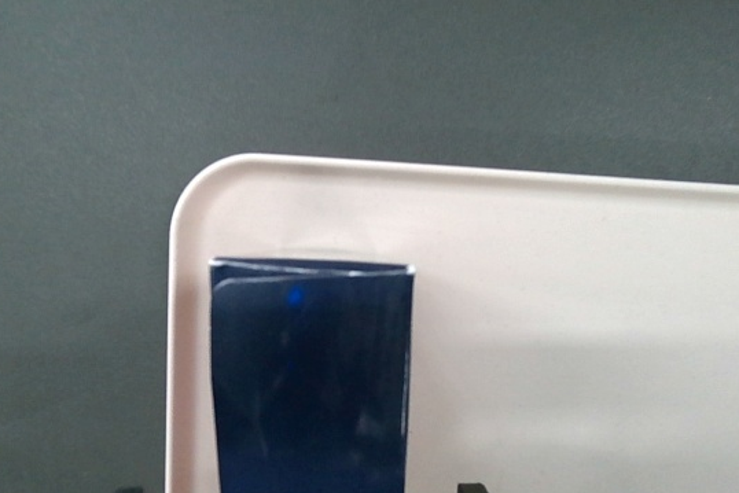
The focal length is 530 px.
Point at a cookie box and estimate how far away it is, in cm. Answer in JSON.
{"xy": [312, 418], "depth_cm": 10.9}
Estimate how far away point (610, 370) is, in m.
0.23
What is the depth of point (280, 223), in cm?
22.4
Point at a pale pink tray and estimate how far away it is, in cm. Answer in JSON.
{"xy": [580, 323], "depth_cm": 23.0}
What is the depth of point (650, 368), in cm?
23.3
